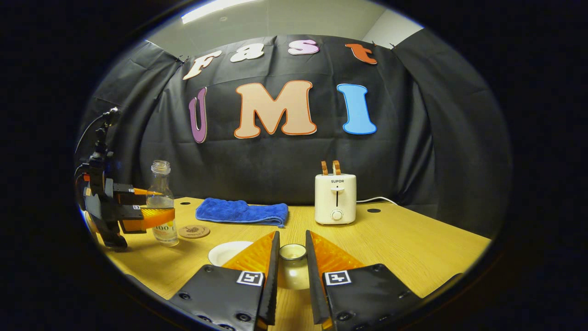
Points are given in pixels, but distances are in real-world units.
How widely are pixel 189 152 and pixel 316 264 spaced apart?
845 mm

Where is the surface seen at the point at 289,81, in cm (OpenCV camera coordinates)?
(-2.8, -51.0, 63.1)

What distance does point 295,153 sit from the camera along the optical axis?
65.8 cm

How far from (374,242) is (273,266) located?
31.6cm

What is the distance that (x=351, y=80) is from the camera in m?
0.614

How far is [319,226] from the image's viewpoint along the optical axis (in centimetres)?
43.1

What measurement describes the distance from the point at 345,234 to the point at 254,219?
288 mm

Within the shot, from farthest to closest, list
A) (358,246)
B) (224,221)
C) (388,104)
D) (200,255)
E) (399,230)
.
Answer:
(388,104)
(224,221)
(399,230)
(358,246)
(200,255)

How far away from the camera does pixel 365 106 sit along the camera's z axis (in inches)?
23.97

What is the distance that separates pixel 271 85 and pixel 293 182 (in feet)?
1.857

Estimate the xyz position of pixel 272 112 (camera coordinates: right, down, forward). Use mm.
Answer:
(-105, -299, 634)

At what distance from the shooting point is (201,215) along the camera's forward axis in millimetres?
425

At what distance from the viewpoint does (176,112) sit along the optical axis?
0.638 meters

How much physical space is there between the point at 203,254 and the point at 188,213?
0.346 meters

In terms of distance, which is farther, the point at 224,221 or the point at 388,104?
the point at 388,104

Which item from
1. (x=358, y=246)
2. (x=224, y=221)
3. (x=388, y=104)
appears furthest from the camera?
(x=388, y=104)

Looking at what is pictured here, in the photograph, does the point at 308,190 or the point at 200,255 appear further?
the point at 308,190

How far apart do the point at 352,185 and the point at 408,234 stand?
23.7 centimetres

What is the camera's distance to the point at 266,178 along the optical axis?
681 mm

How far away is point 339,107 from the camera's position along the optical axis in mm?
630

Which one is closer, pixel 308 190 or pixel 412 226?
pixel 412 226

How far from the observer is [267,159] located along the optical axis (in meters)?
0.668

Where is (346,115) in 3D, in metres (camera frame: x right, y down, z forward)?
(0.243, -0.287, 0.626)
